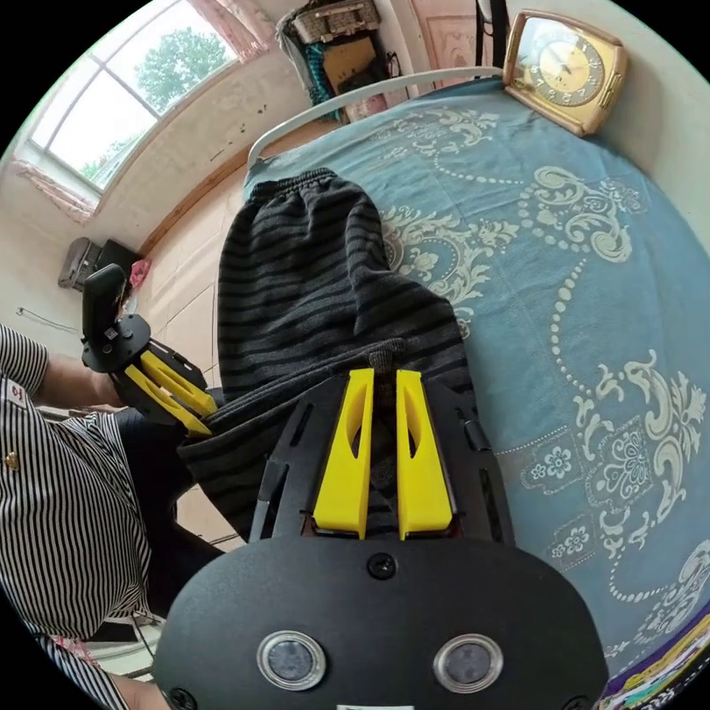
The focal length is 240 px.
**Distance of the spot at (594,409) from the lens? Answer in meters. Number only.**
0.231

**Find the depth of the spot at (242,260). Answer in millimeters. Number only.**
479

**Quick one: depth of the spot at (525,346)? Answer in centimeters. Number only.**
29.5

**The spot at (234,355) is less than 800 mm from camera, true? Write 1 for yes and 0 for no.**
1

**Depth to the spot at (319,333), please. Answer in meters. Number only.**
0.380

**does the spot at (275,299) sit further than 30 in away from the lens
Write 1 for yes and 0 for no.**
0

